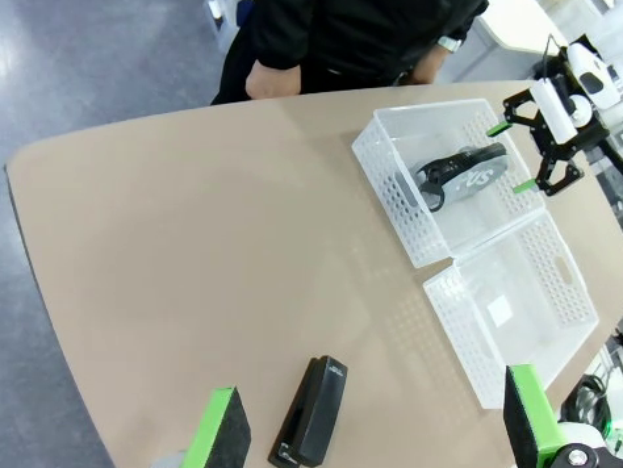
| lens-to-stapler at column 310, row 410 distance (meters) | 0.421 |
| sensor-to-spot at pixel column 448, row 86 distance (meters) | 0.856 |
| farther from lens, the spot at pixel column 3, row 370 or the spot at pixel column 101, row 203 | spot at pixel column 3, row 370 |
| the spot at pixel column 538, row 255 z distance from camera (meters) | 0.746 |
| depth at the spot at pixel column 133, row 339 (meters) | 0.414 |
| the spot at pixel column 12, row 217 depth from viewpoint (meters) | 1.197 |
| the spot at pixel column 560, row 5 range from camera (meters) | 3.026 |
| true distance the spot at pixel column 448, row 86 to the stapler at column 310, row 410 (meters) | 0.677 |
